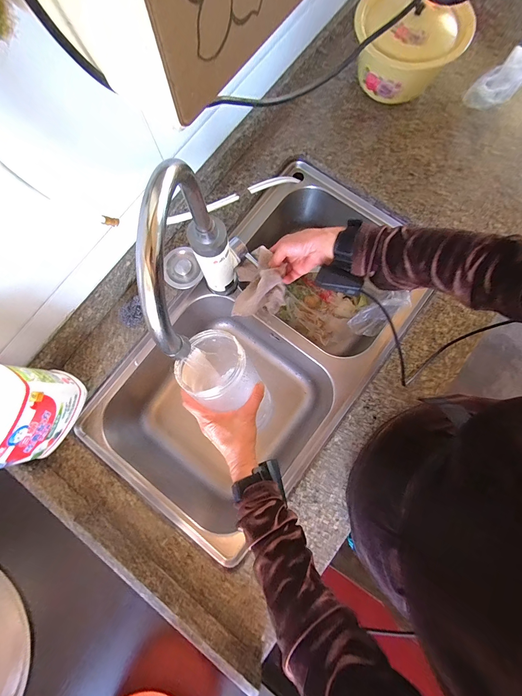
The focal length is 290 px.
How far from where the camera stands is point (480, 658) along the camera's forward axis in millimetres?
173

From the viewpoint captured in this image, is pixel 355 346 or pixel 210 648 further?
pixel 355 346

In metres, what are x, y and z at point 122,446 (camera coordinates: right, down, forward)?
(-0.277, 0.196, 0.583)

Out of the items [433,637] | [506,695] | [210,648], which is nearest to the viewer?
[506,695]

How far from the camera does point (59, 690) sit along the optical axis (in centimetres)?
44.8

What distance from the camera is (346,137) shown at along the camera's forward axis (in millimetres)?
647

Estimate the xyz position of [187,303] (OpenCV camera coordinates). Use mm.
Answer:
(-152, -91, 606)

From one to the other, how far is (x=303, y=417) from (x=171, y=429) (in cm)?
33.1

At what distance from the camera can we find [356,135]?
651mm

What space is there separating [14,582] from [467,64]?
4.671ft

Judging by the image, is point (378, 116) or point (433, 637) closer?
point (433, 637)

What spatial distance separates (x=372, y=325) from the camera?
0.604 m

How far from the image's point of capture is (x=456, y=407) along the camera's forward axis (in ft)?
1.212

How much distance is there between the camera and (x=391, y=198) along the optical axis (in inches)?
24.13

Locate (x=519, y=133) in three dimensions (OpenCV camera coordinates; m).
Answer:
(0.588, -0.489, 0.680)

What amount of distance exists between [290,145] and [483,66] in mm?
566

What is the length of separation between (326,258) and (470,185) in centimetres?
43.0

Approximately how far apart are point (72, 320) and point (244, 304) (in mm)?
310

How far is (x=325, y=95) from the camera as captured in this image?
26.01 inches

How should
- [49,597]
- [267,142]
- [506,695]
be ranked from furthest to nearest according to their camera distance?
[267,142], [49,597], [506,695]

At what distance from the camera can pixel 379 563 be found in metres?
0.385

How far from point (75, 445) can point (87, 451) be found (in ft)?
0.078
